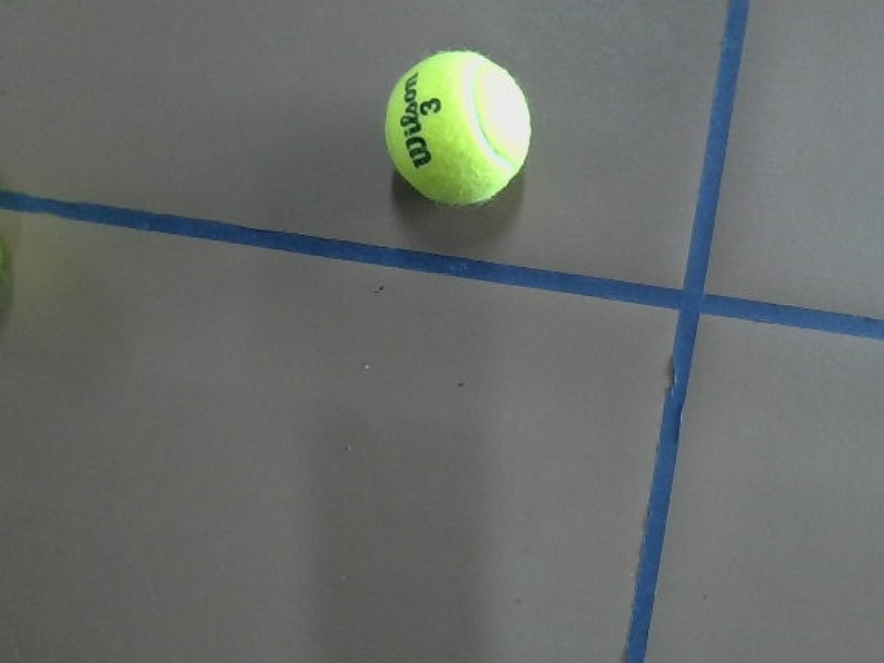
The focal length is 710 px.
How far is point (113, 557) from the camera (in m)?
0.38
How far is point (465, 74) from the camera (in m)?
0.30
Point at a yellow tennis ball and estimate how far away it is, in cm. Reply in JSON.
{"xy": [456, 107], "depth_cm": 30.1}
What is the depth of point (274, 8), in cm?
37.4
